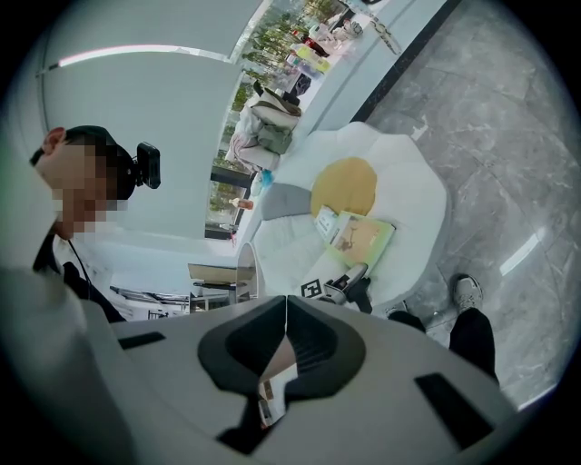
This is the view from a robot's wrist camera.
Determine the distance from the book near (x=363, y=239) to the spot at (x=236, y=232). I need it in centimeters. 162.1
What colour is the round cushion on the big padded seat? mustard yellow
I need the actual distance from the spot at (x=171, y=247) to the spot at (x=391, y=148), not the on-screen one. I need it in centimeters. 208.1
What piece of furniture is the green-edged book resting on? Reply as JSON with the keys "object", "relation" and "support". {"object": "green-edged book", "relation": "on", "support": "white padded seat"}
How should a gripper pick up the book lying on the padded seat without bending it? Grip it gently by one edge, keeping it closed
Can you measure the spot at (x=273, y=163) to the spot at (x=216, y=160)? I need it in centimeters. 64.5
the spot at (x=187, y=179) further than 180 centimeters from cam No
